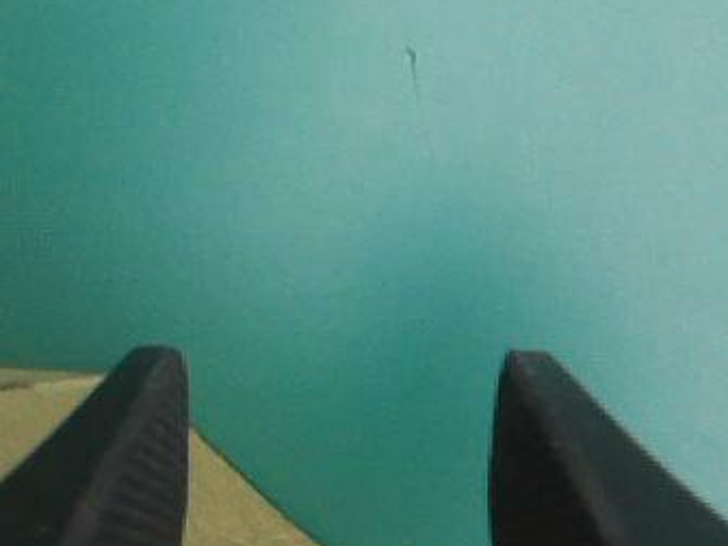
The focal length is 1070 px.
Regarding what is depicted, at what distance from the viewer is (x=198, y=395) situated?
28.1 centimetres

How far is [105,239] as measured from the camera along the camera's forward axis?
0.928ft

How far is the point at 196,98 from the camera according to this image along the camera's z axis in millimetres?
280

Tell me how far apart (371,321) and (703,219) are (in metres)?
0.086

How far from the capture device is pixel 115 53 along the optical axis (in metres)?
0.282

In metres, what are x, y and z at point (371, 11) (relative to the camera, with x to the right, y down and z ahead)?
(0.002, -0.068, 0.275)

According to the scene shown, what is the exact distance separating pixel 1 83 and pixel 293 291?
0.322 feet

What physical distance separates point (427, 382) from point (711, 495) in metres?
0.072

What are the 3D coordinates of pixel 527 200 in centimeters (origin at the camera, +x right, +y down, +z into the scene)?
(4.1, -1.8, 27.2)

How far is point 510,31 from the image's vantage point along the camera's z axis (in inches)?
10.70

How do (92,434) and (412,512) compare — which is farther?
(412,512)

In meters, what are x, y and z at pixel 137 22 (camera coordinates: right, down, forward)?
(-0.061, -0.067, 0.281)

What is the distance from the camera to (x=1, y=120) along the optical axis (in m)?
0.285

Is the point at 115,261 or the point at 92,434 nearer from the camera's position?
the point at 92,434

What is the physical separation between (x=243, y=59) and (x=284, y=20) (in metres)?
0.015

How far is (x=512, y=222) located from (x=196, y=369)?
90 mm

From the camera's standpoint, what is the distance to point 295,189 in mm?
278

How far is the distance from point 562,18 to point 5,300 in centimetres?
16.4

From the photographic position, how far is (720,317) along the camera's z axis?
0.269 m

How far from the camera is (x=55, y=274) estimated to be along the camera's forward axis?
0.932ft
